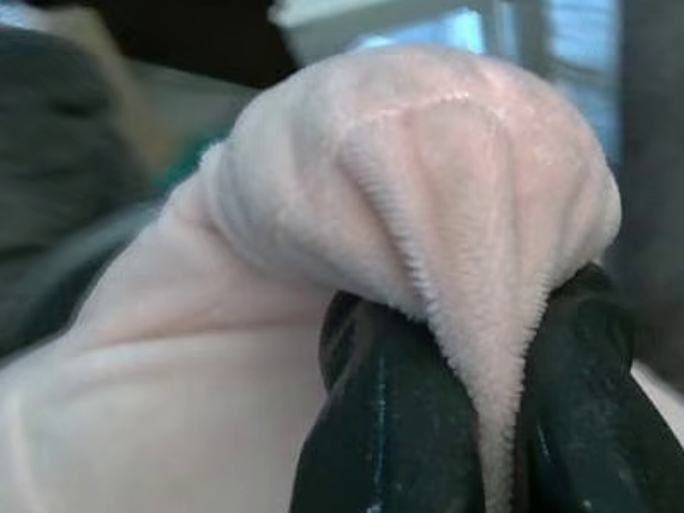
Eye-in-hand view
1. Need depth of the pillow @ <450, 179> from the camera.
73 mm
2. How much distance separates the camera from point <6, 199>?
466 mm
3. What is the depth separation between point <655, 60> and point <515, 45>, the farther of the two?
573 mm
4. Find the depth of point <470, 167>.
73 mm
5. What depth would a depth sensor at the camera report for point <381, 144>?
75 mm
